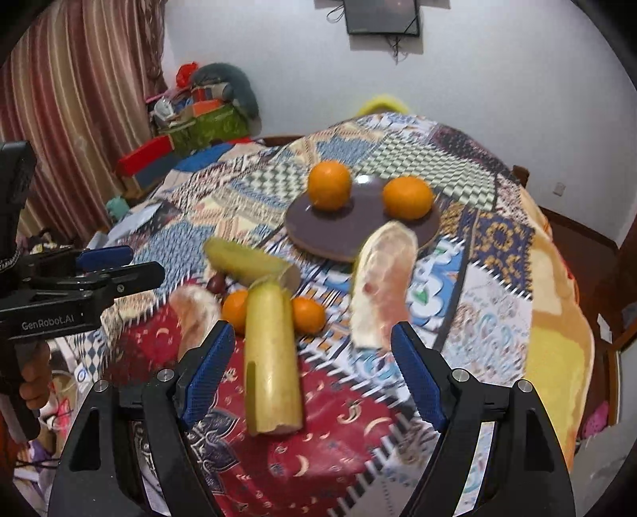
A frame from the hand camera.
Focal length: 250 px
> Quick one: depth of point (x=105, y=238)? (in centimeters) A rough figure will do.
69 centimeters
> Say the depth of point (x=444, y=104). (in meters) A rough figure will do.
1.01 meters
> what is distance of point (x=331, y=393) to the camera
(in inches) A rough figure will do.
6 inches
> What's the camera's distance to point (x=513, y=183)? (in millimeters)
394 millimeters
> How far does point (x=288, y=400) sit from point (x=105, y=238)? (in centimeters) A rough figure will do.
96 centimeters
